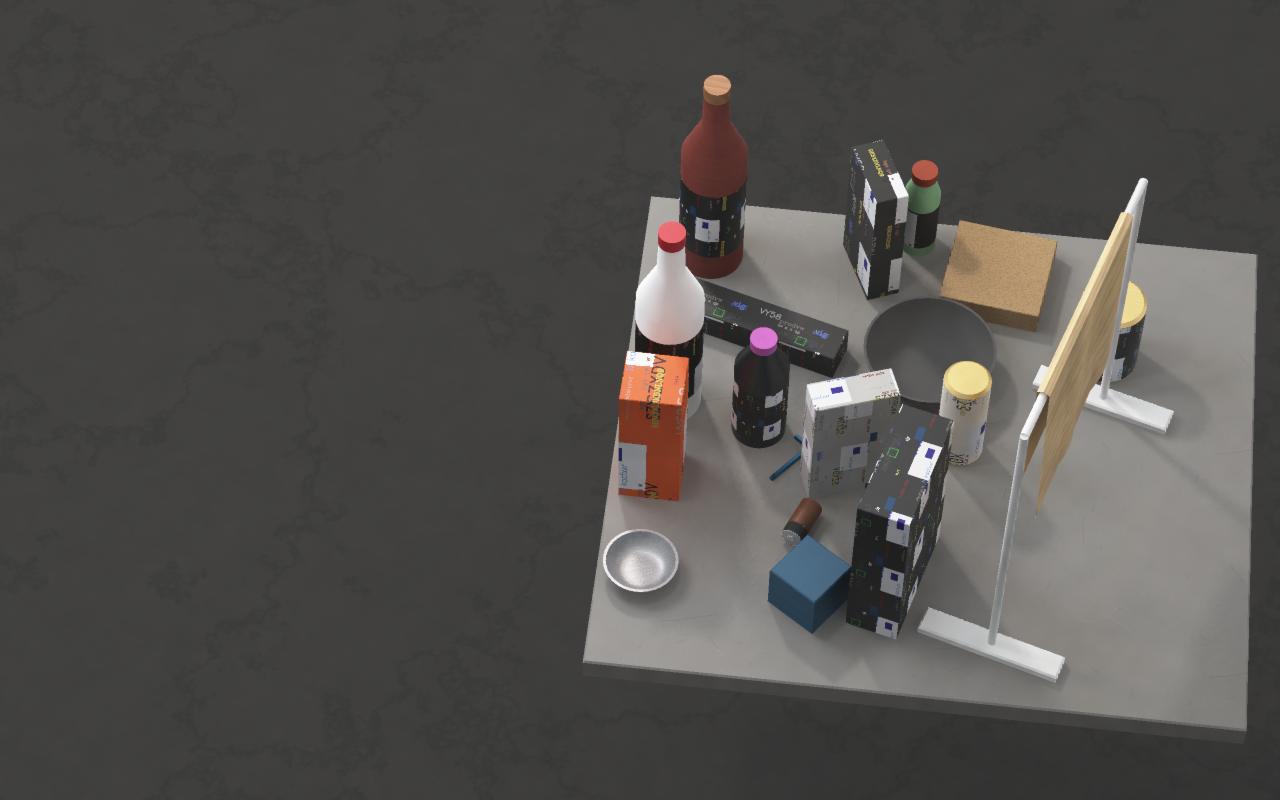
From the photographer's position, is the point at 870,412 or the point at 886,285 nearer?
the point at 870,412

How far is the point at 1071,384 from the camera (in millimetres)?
3859

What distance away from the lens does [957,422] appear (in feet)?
13.506

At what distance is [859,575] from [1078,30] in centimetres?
172.5

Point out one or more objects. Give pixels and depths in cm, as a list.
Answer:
- box (789,326): 425.4 cm
- bottle (760,391): 411.0 cm

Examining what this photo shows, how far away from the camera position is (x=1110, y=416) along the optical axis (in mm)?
4228

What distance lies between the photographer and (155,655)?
483.1cm

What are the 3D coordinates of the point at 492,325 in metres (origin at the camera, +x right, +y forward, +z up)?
(-0.204, 5.153, 0.103)

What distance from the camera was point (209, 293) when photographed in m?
5.181

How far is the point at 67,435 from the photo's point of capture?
5.036 metres

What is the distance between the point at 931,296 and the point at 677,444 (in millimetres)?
394

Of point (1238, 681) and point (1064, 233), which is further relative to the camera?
point (1064, 233)

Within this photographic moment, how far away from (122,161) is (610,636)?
5.163 ft

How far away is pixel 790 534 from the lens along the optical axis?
410.6cm

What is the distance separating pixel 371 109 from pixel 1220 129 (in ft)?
4.029

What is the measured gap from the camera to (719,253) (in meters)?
4.302

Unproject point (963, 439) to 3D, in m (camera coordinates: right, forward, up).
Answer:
(0.360, 4.140, -0.044)

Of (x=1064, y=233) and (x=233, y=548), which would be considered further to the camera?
(x=1064, y=233)
